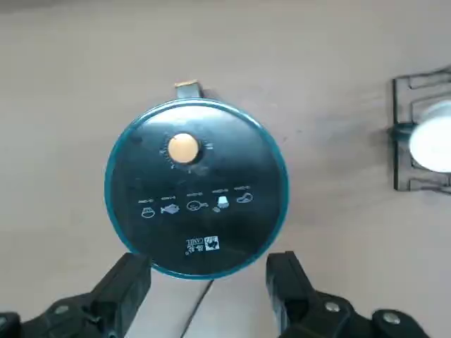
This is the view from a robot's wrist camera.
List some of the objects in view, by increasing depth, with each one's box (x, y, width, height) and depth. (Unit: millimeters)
1. dark teal air fryer: [104, 82, 184, 198]; 304 mm
2. white cup: [409, 101, 42, 72]; 413 mm
3. black metal rack: [391, 65, 60, 130]; 528 mm

